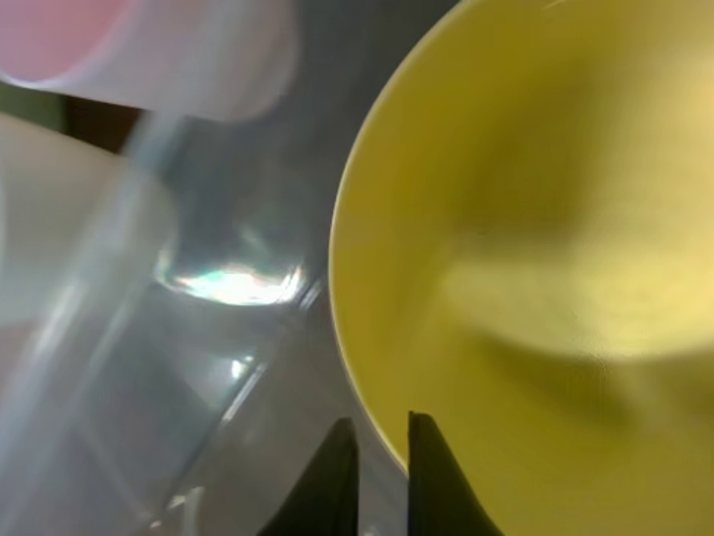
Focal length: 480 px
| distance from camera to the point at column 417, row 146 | 116 mm |
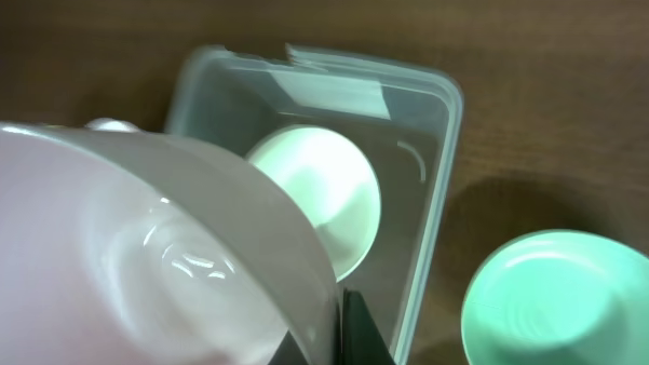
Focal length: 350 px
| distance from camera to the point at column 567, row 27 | 272 mm |
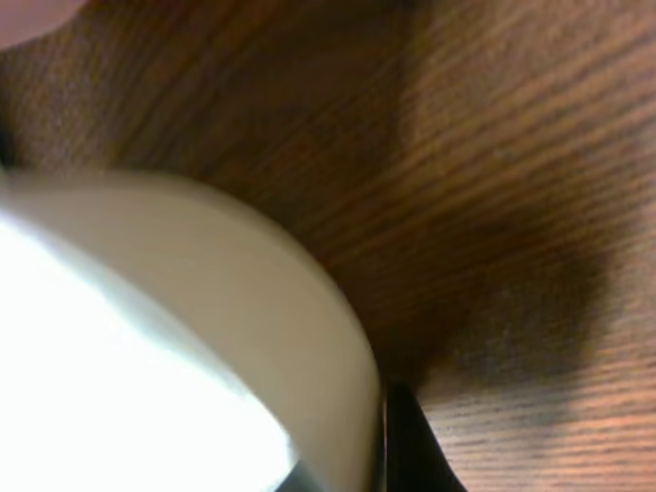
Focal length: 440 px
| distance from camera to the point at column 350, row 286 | 93 mm |
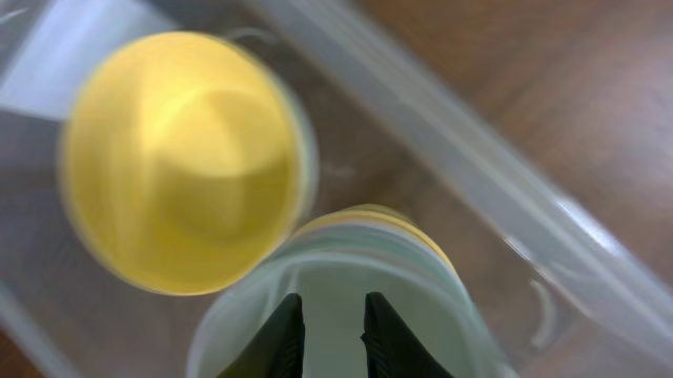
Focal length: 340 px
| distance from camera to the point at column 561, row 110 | 189 mm |
